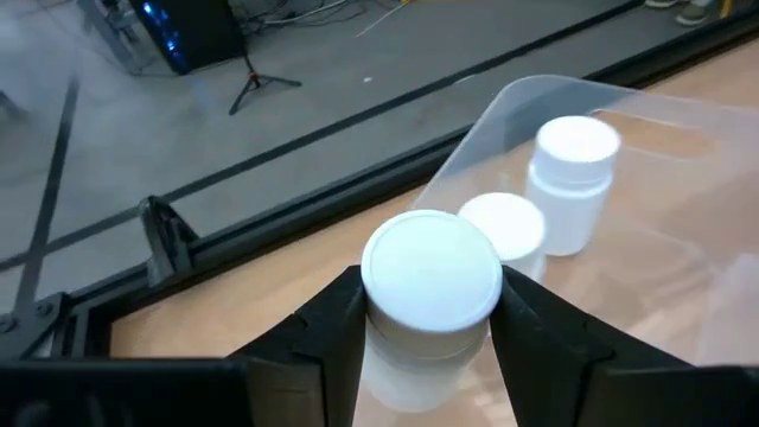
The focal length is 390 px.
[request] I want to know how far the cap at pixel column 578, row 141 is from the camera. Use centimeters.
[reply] 17
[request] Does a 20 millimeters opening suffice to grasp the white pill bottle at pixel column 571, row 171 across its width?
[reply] No
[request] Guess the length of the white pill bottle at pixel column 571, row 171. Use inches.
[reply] 3
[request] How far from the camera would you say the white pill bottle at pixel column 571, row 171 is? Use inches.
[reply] 7
